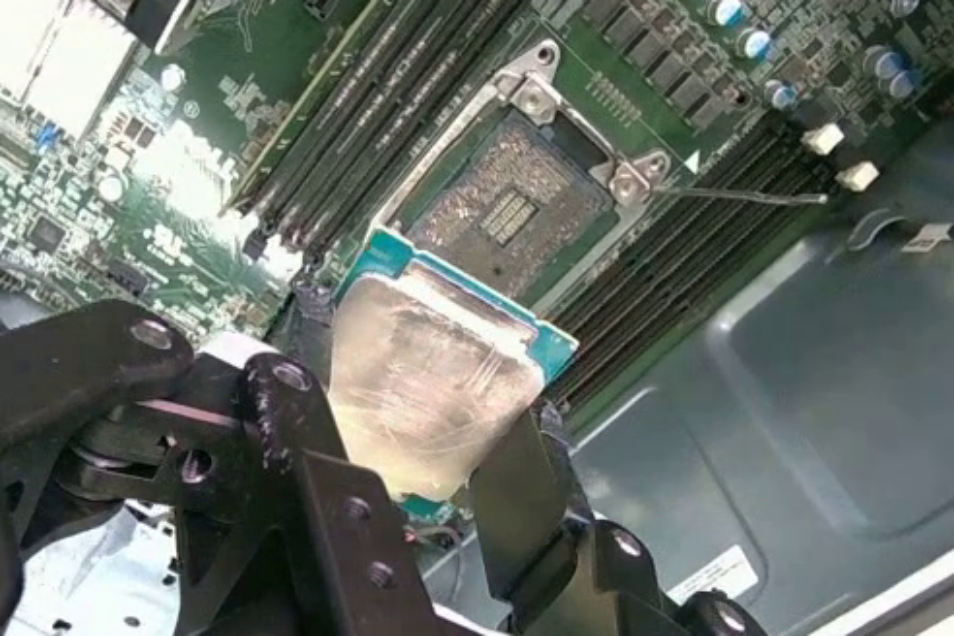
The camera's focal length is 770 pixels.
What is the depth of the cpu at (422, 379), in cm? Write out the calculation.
Physical size ≈ 4.0 cm
Edges: (332, 325), (505, 429)
Size in the image = √((505 − 332)² + (429 − 325)²) = 202 px
Depth = focal length × physical size / size in the image = 770 × 4.0 / 202 = 15.2 cm
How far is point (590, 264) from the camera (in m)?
0.290
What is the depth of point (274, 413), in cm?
10.2
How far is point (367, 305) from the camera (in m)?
0.138
